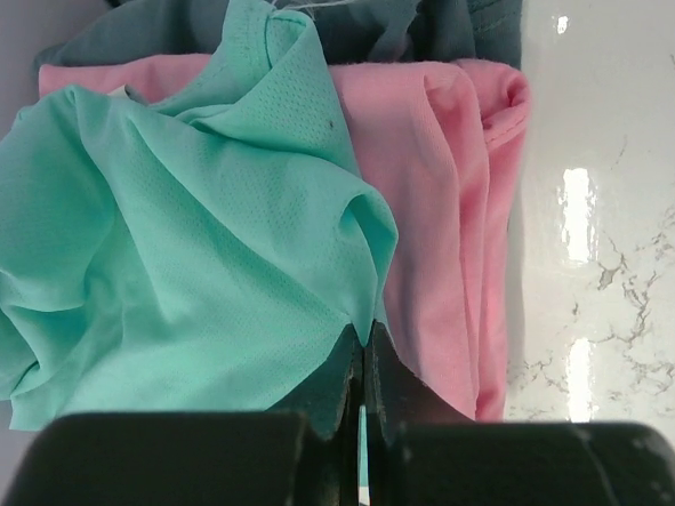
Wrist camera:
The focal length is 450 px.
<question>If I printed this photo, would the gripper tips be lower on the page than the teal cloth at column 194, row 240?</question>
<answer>Yes.</answer>
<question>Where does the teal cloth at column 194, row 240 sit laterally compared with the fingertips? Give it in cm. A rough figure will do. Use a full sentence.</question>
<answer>The sideways correction needed to align the end effector with the teal cloth at column 194, row 240 is 6 cm to the left.</answer>
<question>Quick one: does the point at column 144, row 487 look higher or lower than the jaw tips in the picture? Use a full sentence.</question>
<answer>The point at column 144, row 487 is lower in the picture.</answer>
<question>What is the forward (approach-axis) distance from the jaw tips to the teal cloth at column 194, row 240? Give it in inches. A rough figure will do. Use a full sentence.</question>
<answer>Along where the gripper points, the separation between its tips and the teal cloth at column 194, row 240 is 1 in.</answer>
